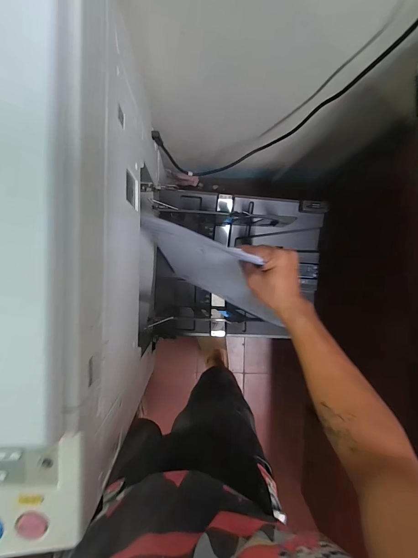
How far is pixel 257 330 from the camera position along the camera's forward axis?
0.812m

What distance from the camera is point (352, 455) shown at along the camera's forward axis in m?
0.329

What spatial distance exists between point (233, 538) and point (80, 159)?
0.371 metres

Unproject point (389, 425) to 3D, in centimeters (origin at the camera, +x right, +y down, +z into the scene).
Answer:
(20.1, 16.3, 32.7)

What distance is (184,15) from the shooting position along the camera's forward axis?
53.4 cm

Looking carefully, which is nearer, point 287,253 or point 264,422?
point 287,253

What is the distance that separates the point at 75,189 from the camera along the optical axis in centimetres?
24.9

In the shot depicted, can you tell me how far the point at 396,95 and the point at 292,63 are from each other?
0.766ft

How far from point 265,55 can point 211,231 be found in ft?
1.316

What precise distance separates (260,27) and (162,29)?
18.1 cm

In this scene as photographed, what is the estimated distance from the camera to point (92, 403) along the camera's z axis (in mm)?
297

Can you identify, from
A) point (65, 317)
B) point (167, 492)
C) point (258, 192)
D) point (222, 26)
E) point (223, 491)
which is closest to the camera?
point (65, 317)

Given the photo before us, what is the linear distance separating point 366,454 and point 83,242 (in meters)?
0.359

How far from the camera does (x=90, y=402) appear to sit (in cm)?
29.0

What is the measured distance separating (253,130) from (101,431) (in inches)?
30.63

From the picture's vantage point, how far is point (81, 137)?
0.251 m

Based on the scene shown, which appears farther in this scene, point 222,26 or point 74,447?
point 222,26

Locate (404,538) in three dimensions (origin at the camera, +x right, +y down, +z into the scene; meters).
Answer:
(0.162, 0.215, 0.244)

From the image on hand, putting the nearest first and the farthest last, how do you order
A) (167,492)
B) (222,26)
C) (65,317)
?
(65,317), (167,492), (222,26)

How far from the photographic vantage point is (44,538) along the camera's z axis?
0.927 feet

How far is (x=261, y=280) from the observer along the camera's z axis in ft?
1.402

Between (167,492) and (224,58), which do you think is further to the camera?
(224,58)

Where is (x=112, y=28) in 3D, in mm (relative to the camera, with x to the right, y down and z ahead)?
(-111, -289, 338)
